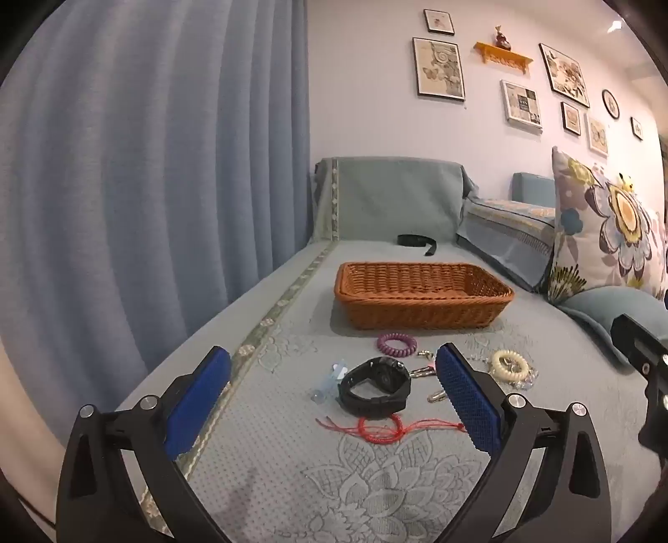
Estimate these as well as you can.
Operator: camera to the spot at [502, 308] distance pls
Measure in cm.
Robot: 33.9 centimeters from the camera.
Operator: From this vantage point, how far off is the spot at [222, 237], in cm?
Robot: It's about 68.3 centimeters away.
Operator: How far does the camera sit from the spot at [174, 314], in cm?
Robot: Around 44.3 centimeters.
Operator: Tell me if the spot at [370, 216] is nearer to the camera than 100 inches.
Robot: yes
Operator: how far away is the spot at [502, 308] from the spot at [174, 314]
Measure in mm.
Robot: About 594 millimeters apart.
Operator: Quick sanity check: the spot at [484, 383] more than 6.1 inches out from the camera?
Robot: no
